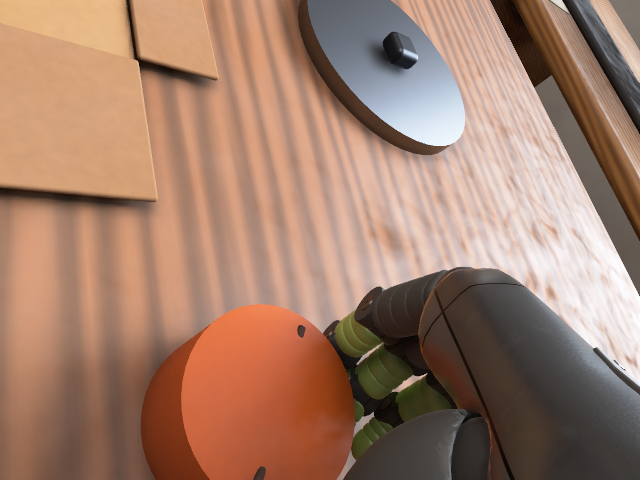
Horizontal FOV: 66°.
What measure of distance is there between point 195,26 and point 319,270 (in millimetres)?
146

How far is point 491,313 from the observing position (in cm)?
11.1

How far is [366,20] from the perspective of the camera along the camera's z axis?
37.8cm

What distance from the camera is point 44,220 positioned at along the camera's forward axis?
17.9 cm

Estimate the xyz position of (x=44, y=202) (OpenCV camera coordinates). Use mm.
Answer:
(-101, -14, 182)

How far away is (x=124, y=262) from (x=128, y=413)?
0.184ft

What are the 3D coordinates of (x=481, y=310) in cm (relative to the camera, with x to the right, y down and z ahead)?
(3.7, 1.6, 11.4)

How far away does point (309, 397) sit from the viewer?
16.5 centimetres

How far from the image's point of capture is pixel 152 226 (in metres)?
0.204

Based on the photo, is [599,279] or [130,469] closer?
[130,469]

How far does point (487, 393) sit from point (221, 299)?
0.136m

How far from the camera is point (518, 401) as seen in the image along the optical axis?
0.285 ft

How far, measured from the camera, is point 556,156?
1.753 feet

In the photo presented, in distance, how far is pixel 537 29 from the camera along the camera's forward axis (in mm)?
919

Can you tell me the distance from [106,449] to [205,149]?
138mm

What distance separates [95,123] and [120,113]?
0.013m

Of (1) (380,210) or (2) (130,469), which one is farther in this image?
(1) (380,210)

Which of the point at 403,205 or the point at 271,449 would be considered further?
the point at 403,205

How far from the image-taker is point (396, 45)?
1.184 feet

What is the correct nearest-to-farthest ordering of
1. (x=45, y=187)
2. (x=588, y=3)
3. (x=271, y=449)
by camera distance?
(x=271, y=449)
(x=45, y=187)
(x=588, y=3)

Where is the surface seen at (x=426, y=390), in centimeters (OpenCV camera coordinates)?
(4.0, 5.7, 18.7)

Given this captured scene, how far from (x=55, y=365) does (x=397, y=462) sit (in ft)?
0.395

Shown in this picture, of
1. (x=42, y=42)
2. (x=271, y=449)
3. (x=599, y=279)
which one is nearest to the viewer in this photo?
(x=271, y=449)
